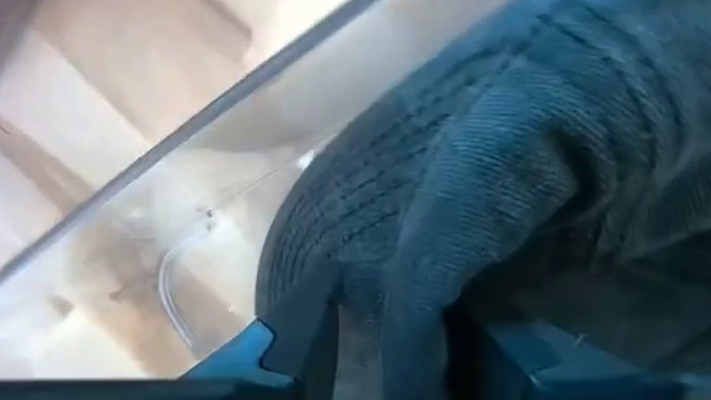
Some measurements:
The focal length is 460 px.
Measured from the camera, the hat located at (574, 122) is 8 centimetres away.
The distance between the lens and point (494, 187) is 8 centimetres.
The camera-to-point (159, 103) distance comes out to 16 centimetres.
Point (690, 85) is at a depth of 9 centimetres.
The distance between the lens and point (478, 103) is 9 centimetres.
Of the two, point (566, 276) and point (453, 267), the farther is point (566, 276).
